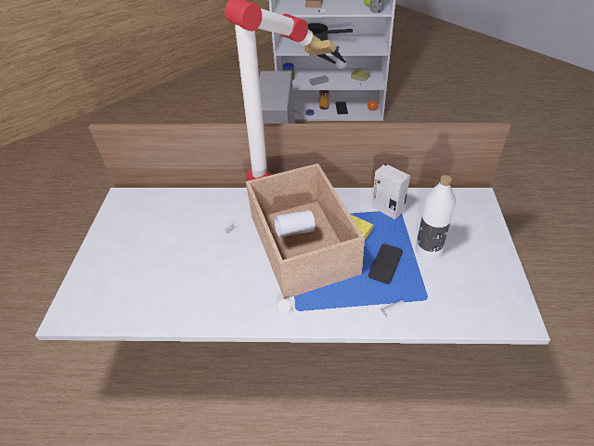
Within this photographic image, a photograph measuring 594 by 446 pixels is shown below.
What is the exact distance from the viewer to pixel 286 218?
1.423 metres

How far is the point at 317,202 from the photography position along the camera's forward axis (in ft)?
5.457

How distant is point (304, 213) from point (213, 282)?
1.202 ft

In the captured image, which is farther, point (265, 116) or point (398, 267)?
point (265, 116)

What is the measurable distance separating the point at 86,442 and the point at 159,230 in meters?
0.862

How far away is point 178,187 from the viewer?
6.007 feet

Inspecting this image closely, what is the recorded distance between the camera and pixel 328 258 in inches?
51.68

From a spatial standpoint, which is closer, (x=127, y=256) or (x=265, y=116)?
(x=127, y=256)

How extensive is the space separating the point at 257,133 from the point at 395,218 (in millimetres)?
567

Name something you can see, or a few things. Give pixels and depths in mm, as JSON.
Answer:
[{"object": "bottle", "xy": [435, 219], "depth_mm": 1326}, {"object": "phone", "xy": [385, 264], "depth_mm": 1440}, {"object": "box", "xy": [390, 190], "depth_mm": 1521}, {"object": "mug", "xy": [294, 223], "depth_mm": 1424}]

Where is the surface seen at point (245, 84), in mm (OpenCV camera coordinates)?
(-154, -416, 1354)

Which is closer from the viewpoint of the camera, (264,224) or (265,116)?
(264,224)

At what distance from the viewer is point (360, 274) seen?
1.427m

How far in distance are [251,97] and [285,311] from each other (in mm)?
656

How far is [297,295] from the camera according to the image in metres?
1.385

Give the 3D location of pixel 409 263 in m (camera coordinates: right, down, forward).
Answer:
(0.368, 0.132, 1.448)

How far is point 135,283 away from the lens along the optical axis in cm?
145.1

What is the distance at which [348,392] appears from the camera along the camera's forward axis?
1799 millimetres
